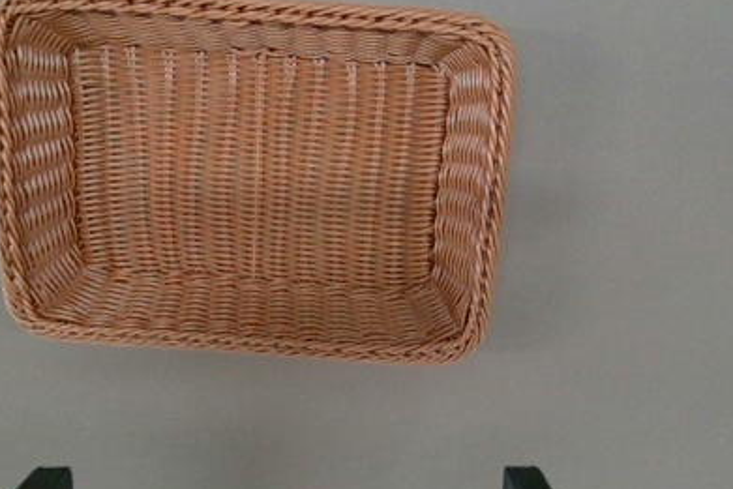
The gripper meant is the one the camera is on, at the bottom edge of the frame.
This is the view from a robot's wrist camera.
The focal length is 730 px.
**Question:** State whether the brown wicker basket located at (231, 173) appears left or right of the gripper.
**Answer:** left

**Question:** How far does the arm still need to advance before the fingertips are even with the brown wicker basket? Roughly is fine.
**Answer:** 39cm

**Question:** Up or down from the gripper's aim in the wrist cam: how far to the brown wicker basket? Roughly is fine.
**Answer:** up 5cm

